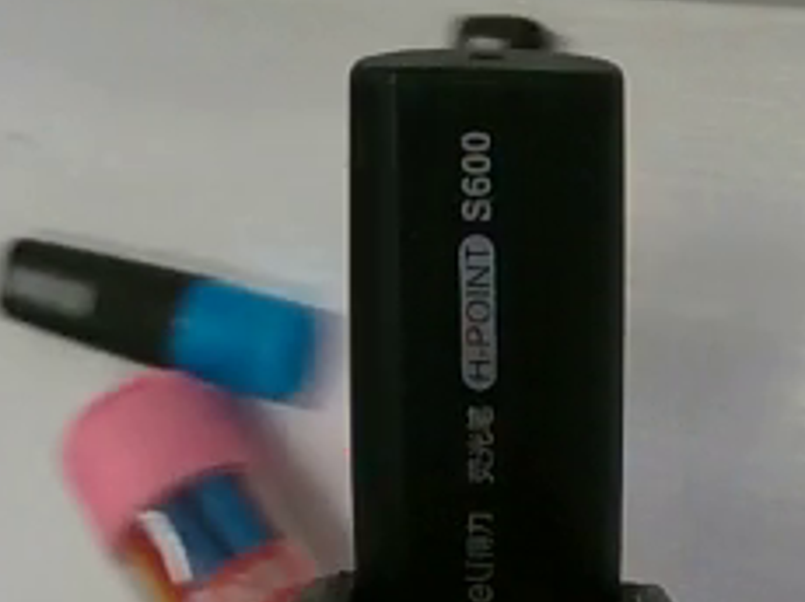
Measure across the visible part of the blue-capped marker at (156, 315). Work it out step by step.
Actual span ≈ 2.5 cm
Edges: (143, 362), (171, 268)
Span in pixels = √((171 − 143)² + (362 − 268)²) = 98 px
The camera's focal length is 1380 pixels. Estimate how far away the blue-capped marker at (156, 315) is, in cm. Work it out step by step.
Distance from the camera = focal length × actual span / span in pixels = 1380 × 2.5 / 98 = 35.2 cm
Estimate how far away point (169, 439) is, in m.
0.327
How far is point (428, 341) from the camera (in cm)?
12.7
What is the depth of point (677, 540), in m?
0.306
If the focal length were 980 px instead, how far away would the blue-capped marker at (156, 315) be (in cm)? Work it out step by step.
Distance from the camera = focal length × actual span / span in pixels = 980 × 2.5 / 98 = 25.0 cm
